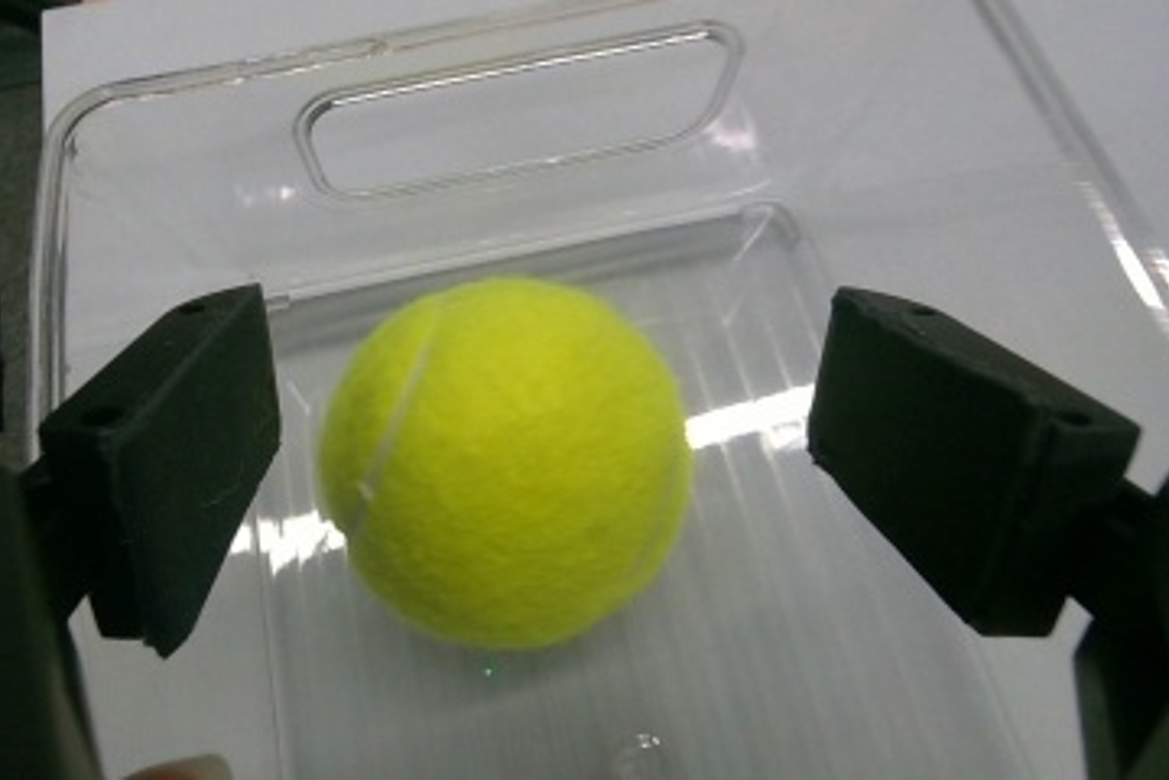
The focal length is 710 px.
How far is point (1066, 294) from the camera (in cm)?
18.0
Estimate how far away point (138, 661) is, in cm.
15.4
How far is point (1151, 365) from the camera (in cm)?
17.3
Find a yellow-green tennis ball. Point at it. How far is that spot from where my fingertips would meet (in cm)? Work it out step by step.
Where the fingertips would meet: pixel (530, 359), depth ≈ 10.8 cm
Yellow-green tennis ball: pixel (508, 453), depth ≈ 10.1 cm
Forward = object depth - fingertip depth = 10.1 - 10.8 = -0.7 cm
Right of the fingertips ≈ -0.4 cm
Down from the fingertips ≈ 1.4 cm
Total distance = √(forward² + right² + down²) = √((-0.7)² + (-0.4)² + 1.4²) = 1.6 cm
